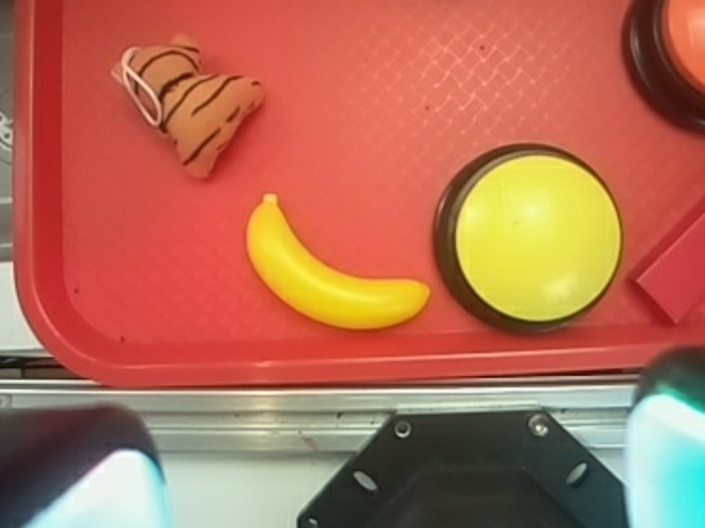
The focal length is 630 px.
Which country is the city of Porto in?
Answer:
Portugal
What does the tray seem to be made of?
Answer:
Hard plastic
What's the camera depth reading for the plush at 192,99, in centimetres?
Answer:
27 cm
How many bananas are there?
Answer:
There is one banana.
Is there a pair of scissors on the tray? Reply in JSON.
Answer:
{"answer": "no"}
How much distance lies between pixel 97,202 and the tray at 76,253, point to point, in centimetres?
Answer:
3 cm
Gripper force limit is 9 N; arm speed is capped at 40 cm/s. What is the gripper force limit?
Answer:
The gripper force limit is 9 N.
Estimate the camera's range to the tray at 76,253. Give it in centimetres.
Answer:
31 cm
